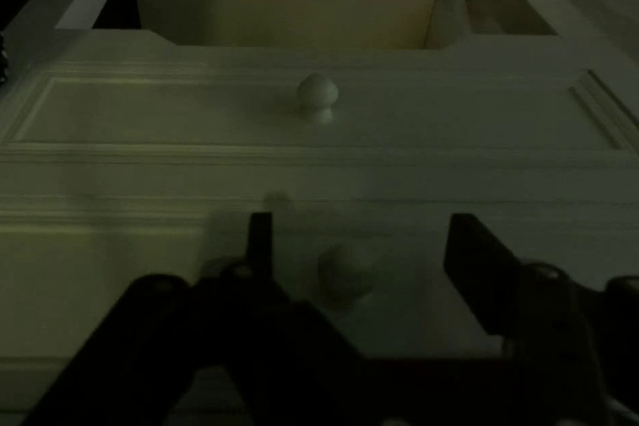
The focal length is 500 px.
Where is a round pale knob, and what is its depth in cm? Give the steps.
Location: (316, 91)
Edge pixels: (310, 120), (322, 74)
Size in pixels = √((322 − 310)² + (120 − 74)²) = 48 px
Actual size ≈ 2.2 cm
Depth = focal length × actual size ÷ size in pixels = 500 × 2.2 ÷ 48 = 22.9 cm
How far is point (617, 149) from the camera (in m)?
0.219
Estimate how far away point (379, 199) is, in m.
0.197
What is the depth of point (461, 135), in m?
0.226
